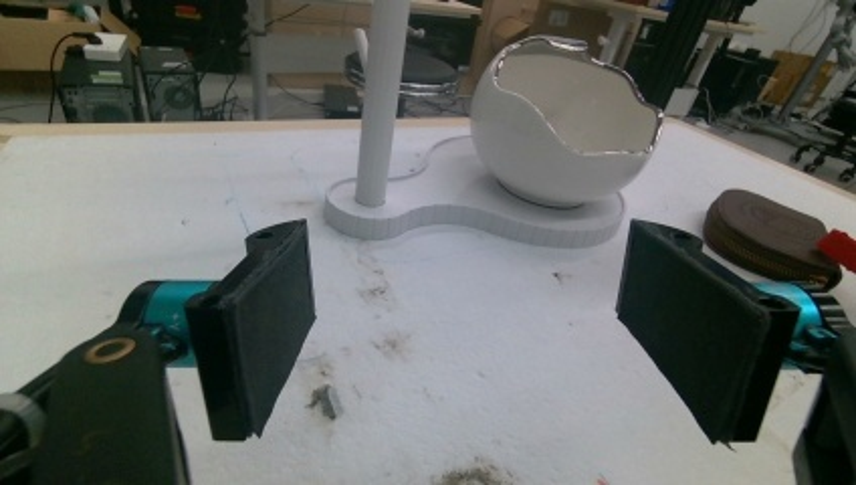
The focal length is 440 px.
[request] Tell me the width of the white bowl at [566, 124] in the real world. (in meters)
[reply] Around 0.12 meters, I'd say.
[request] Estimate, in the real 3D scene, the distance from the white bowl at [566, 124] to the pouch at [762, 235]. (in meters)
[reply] Best guess: 0.17 meters.
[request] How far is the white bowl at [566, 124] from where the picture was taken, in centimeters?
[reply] Around 37 centimeters.
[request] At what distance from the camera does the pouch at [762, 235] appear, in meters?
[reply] About 0.33 meters from the camera.
